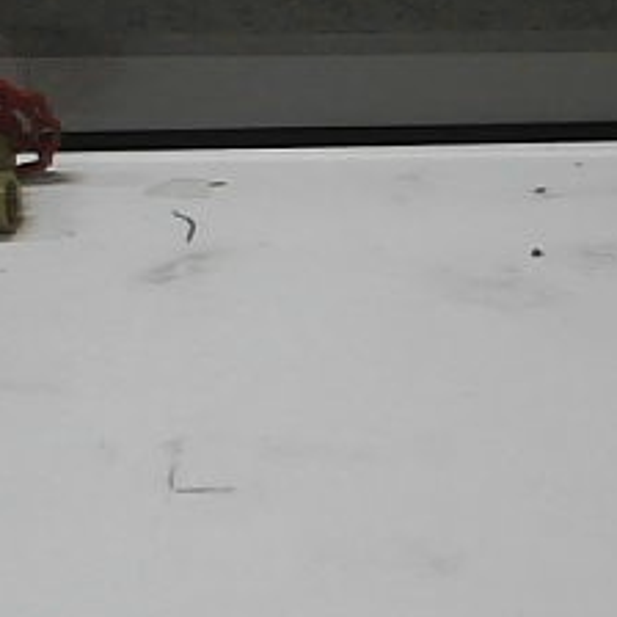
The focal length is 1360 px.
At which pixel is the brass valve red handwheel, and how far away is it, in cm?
(4, 136), 60.2 cm
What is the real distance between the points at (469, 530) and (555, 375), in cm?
9.0
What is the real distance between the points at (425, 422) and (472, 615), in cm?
9.3
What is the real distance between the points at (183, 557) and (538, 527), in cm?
10.0
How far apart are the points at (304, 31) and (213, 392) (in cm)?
23.4
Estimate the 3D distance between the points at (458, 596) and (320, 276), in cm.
20.2
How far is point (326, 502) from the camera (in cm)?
39.8
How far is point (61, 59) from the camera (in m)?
0.65
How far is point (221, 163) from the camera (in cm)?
63.9
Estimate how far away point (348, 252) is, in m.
0.56
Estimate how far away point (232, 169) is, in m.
0.64
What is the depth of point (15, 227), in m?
0.57
